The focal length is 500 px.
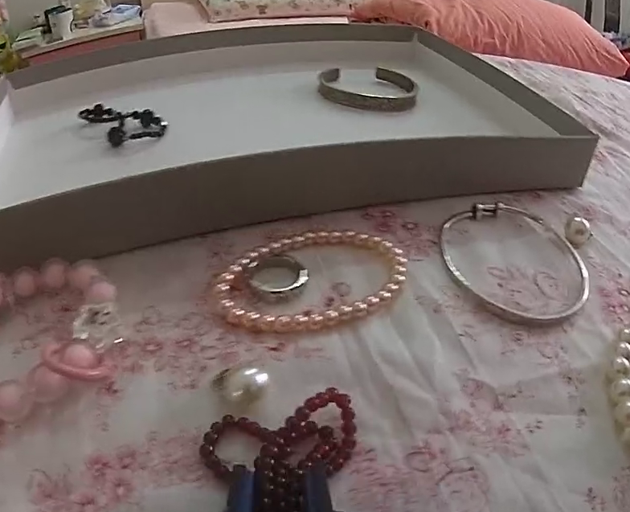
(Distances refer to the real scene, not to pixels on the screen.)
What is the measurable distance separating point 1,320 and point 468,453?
0.550 ft

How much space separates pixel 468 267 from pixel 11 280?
6.95 inches

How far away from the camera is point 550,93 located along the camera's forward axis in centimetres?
38.4

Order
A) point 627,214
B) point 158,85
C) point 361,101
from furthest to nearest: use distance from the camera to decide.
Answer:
point 158,85 → point 361,101 → point 627,214

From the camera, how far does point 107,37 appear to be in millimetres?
1590

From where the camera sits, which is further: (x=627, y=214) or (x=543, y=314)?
(x=627, y=214)

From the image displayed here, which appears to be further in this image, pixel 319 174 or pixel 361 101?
pixel 361 101

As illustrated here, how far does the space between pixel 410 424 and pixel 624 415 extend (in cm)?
8.2

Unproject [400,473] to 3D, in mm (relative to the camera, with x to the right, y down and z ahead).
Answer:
(24, 57, 123)

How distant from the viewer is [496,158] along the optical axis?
218 mm

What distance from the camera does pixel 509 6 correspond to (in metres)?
1.166

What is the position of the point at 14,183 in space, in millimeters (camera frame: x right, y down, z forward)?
(-157, -46, 228)

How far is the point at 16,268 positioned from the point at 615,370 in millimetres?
230

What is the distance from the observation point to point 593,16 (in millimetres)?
2066

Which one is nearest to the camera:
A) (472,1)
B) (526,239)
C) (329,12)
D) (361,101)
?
(526,239)

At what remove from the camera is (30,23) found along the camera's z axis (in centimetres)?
167.5

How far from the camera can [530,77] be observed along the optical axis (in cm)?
42.1

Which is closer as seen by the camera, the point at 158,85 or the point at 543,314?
the point at 543,314

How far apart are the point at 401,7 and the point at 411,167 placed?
47.10 inches

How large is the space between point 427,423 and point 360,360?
0.029 m

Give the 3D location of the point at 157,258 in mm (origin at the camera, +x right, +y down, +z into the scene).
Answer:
(-60, 0, 184)

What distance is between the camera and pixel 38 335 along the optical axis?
15.2cm

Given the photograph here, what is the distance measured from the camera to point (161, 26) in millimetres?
1548
